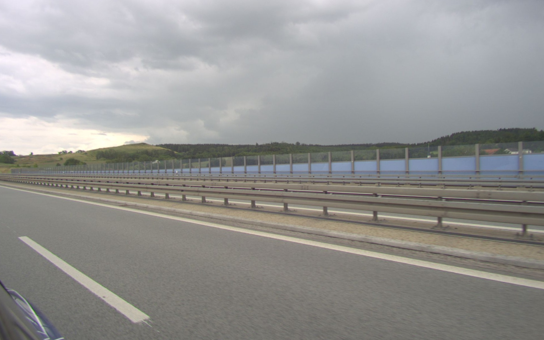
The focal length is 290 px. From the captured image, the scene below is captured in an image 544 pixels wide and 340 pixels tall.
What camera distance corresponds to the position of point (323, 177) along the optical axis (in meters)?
23.1

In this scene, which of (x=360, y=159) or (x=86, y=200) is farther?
(x=360, y=159)

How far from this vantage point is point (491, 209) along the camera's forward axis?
17.5 ft

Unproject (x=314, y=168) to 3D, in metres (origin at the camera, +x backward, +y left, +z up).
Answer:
(-25.39, -3.62, 0.16)

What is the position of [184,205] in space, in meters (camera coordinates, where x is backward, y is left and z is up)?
(-10.72, 3.18, -1.26)

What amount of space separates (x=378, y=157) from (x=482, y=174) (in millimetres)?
6509

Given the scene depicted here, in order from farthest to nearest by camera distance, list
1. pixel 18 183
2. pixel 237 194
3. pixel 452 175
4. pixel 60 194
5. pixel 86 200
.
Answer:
pixel 18 183 > pixel 60 194 > pixel 452 175 > pixel 86 200 > pixel 237 194

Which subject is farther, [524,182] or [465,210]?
[524,182]

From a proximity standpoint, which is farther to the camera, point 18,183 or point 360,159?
point 18,183

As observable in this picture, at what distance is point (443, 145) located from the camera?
1907 centimetres

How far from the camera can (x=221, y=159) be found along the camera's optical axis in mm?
33481

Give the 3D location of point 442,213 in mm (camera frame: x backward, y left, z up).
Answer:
(-5733, -3292, -804)

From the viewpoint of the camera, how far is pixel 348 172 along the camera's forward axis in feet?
76.5

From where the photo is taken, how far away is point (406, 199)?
20.2 feet

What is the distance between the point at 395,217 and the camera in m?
7.44

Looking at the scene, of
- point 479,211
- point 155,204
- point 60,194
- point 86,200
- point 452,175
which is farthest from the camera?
point 60,194

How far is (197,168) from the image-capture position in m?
36.3

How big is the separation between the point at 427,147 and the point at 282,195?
50.6ft

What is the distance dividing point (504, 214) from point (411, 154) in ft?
52.9

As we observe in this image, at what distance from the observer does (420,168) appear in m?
20.0

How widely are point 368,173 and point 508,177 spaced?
832 centimetres

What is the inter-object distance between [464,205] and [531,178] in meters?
13.8

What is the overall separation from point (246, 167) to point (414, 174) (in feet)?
54.5
